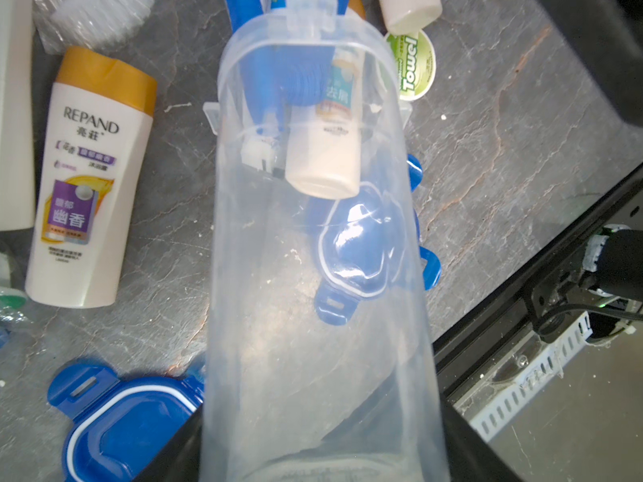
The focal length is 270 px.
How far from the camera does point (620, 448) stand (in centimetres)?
35.5

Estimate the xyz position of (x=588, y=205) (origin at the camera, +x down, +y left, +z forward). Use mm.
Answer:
(-34, -278, 278)

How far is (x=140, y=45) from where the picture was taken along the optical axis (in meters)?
0.15

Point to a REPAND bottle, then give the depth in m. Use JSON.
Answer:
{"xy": [85, 196], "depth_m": 0.132}

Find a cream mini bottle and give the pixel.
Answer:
(326, 158)

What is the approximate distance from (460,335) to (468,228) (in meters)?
0.09

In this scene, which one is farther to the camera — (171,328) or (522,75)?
(522,75)

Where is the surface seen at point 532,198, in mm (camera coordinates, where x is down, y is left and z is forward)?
(-37, -199, 253)

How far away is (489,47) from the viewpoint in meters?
0.22

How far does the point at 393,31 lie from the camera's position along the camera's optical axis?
180mm

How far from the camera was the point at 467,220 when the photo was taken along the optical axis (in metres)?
0.23

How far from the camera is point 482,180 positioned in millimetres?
233

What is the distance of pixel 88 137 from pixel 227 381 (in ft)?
0.44

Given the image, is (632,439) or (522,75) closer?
(522,75)

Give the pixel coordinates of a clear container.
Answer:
[315,313]

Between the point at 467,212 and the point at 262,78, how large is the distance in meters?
0.21

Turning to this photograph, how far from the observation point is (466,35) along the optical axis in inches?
8.25

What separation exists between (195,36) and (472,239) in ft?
0.81

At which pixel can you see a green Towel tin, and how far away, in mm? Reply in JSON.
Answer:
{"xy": [413, 66], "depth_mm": 194}

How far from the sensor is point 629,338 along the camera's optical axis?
325 mm

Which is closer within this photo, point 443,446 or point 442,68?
point 443,446

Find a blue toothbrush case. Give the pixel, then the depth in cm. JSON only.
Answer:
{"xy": [299, 79], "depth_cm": 8.6}
